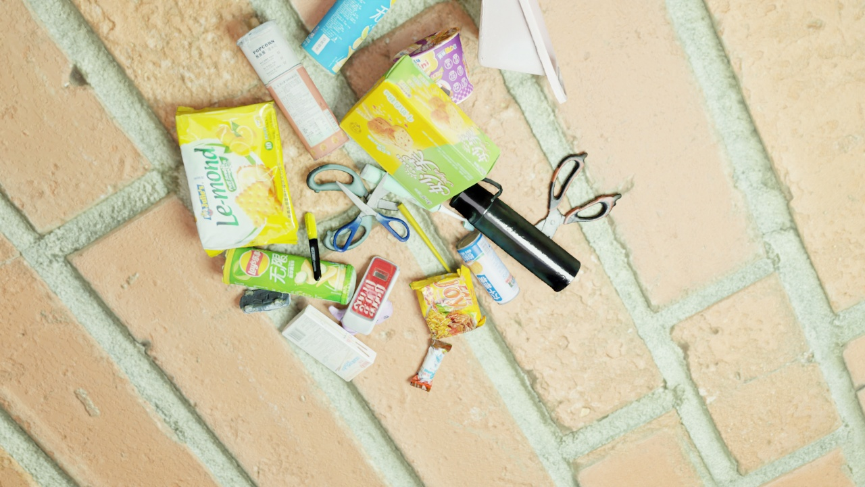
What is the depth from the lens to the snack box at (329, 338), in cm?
112.4
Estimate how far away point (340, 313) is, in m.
1.097
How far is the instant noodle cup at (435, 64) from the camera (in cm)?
96.5
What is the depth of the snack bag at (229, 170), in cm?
100.2
